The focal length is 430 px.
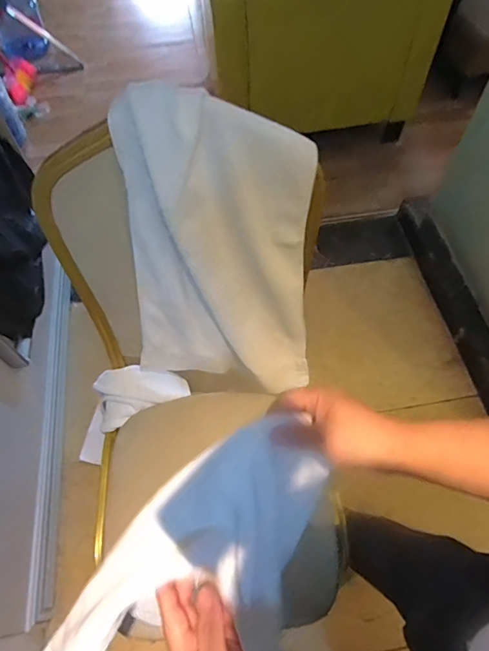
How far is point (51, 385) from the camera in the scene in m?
1.161

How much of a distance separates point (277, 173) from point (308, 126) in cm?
119.6

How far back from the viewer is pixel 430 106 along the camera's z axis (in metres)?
1.728

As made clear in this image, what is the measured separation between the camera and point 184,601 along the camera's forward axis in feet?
1.151

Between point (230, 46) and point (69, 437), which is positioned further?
point (230, 46)

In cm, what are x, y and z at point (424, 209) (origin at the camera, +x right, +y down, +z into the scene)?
(58.3, -37.4, 139.1)

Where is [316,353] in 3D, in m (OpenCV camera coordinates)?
(0.217, 0.085, 1.300)

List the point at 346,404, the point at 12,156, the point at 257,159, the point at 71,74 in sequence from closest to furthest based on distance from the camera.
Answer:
the point at 346,404
the point at 257,159
the point at 12,156
the point at 71,74

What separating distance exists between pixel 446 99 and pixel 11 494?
6.465 ft

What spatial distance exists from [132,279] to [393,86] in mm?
1337

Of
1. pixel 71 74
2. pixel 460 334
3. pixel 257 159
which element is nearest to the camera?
pixel 257 159

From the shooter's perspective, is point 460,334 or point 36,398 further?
point 460,334

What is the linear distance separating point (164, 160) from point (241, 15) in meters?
1.124

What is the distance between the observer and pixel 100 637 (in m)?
0.342

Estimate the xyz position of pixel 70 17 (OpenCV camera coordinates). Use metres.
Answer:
(-0.923, -1.635, 2.285)

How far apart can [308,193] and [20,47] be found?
2154 mm

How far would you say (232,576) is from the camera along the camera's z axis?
36.6 centimetres

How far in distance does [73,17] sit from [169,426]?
8.014 ft

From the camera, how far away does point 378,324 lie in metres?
1.355

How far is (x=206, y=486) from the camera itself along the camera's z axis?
1.249ft

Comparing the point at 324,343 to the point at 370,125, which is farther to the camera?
the point at 370,125

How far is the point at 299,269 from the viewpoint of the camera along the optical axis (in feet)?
2.283

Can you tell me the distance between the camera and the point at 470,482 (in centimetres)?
31.8
